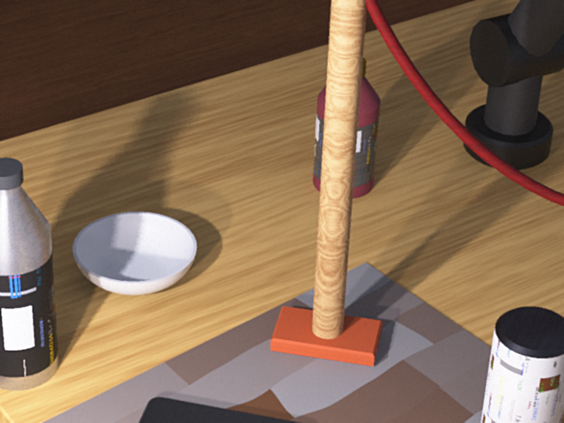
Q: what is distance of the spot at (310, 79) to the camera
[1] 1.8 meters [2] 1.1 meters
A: 1
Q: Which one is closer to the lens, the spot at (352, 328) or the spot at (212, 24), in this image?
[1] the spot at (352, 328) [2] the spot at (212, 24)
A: 1
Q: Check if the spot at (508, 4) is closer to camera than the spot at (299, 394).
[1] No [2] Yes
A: 1
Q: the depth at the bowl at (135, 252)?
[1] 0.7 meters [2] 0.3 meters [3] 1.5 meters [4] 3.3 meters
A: 3
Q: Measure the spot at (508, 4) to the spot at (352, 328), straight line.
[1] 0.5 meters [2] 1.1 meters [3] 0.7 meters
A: 3
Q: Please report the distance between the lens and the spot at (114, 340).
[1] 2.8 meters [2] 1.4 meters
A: 2
